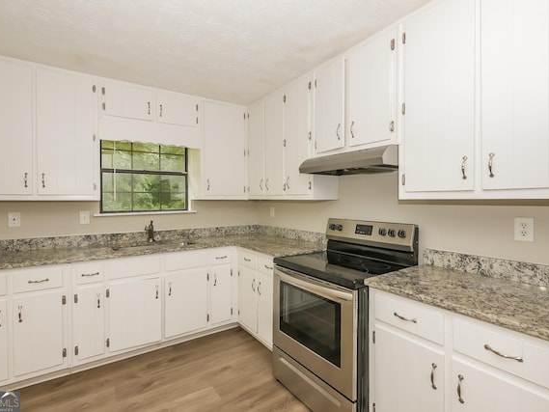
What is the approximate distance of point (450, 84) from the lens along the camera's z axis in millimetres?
1608

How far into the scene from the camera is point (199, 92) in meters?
2.99

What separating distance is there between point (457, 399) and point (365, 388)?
0.51m

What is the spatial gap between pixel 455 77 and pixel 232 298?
2579mm

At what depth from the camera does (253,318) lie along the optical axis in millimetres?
2822

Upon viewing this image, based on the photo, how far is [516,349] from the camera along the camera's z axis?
1153 millimetres

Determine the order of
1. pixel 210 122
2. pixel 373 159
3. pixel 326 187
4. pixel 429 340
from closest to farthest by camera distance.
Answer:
pixel 429 340, pixel 373 159, pixel 326 187, pixel 210 122

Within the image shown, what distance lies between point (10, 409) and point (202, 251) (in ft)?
5.50

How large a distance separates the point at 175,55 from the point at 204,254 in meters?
1.72

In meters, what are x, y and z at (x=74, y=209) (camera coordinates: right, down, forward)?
(-1.87, 0.04, 2.77)

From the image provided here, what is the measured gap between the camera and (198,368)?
2.43m

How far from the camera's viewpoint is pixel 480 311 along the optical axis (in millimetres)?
1244

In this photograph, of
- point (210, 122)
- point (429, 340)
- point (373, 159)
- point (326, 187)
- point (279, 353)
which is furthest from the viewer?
point (210, 122)

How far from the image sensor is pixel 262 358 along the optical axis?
2584 mm

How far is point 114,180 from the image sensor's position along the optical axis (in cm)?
301

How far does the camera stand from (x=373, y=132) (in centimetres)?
198

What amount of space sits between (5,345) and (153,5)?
2412 millimetres

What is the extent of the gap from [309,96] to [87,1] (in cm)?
160

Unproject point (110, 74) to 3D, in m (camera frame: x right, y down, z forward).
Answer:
(-1.40, -1.12, 2.54)

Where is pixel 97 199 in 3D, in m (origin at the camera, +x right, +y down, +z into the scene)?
(-1.54, -0.06, 2.60)

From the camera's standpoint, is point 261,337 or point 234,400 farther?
point 261,337

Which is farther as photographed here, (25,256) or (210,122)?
(210,122)

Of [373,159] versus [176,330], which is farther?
[176,330]
